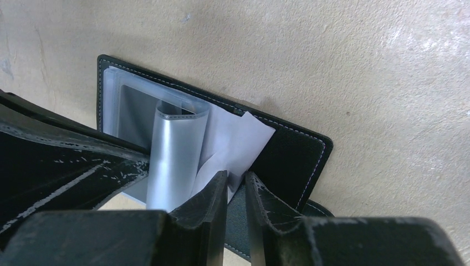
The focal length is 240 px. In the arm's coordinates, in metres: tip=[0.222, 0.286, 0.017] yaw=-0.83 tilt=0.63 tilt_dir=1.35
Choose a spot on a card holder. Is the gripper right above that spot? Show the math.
Card holder: at (287, 166)
Going straight down, the gripper lands at: (236, 178)
Offset right in the picture ≈ 0.030 m
Offset up in the picture ≈ 0.012 m
Picture right, in the arm's axes = (cos(yaw), sin(yaw)) = (cos(-0.83), sin(-0.83)) = (0.675, -0.738)
Picture up, in the arm's axes = (-sin(yaw), cos(yaw)) = (0.738, 0.675)
Move = offset right × picture right + offset up × picture up = 0.030 × (0.675, -0.738) + 0.012 × (0.738, 0.675) = (0.029, -0.014) m
New position = tip + move = (0.222, 0.286) + (0.029, -0.014) = (0.251, 0.272) m
Length of the move = √(0.029² + (-0.014)²) = 0.032 m
Lined up (within 0.02 m)? 0.032 ≥ 0.02, so no
